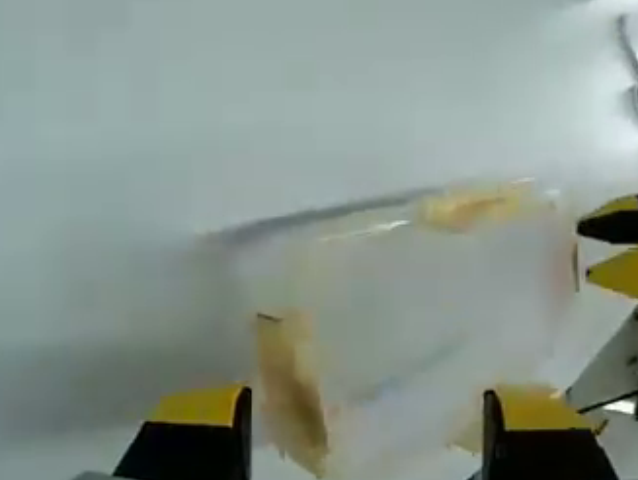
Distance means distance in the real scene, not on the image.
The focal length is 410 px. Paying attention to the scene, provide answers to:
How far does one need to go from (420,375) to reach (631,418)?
10.417 feet

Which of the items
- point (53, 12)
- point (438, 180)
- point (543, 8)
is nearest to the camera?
point (53, 12)

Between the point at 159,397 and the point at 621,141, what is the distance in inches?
22.07

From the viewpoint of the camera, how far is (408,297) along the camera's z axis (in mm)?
240

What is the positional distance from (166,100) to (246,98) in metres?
0.040

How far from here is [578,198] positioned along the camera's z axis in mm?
349

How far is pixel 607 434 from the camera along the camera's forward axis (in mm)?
2072

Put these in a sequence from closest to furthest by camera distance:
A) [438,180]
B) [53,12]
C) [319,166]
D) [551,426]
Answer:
1. [551,426]
2. [53,12]
3. [319,166]
4. [438,180]

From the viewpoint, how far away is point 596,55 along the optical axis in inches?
15.33

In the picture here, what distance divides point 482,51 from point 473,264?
0.162m

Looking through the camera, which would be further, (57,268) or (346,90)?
(346,90)

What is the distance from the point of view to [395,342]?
0.777 ft

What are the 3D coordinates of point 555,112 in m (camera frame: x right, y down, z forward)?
(0.219, -0.117, 0.327)

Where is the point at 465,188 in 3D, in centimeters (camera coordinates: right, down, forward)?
(9.8, -3.4, 26.4)

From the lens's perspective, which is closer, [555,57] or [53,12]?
[53,12]

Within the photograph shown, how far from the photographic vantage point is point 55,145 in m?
0.148

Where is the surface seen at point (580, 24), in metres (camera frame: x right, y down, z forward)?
(0.308, -0.256, 0.372)

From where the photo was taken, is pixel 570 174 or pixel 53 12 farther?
pixel 570 174

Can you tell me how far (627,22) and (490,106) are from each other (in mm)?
505

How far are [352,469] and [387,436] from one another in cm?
3.1

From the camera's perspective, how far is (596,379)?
2.020m

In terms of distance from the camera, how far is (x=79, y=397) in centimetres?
15.3

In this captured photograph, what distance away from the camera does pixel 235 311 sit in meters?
0.190
